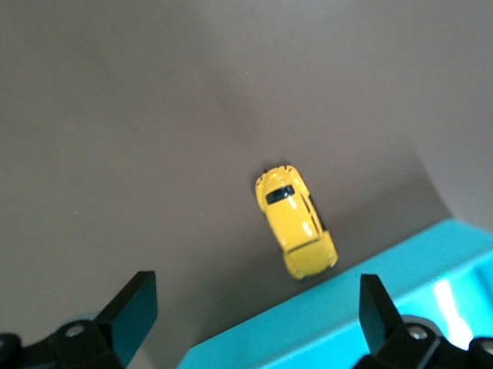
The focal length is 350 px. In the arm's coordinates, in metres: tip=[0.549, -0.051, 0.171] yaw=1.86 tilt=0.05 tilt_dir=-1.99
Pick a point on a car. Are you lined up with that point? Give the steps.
Car: at (294, 224)
Where the gripper would land: (276, 208)
Error right in the image ≈ 0.016 m
Error up in the image ≈ -0.014 m
Image right, in the arm's axes = (cos(yaw), sin(yaw)) = (cos(1.86), sin(1.86)) = (-0.285, 0.958)
Image up, in the arm's axes = (-sin(yaw), cos(yaw)) = (-0.958, -0.285)
Move = error right × image right + error up × image up = 0.016 × (-0.285, 0.958) + (-0.014) × (-0.958, -0.285) = (0.009, 0.019) m
New position = tip + move = (0.549, -0.051) + (0.009, 0.019) = (0.558, -0.032) m
Distance to move = √(0.009² + 0.019²) = 0.021 m
Lined up (within 0.02 m)? 0.021 ≥ 0.02, so no
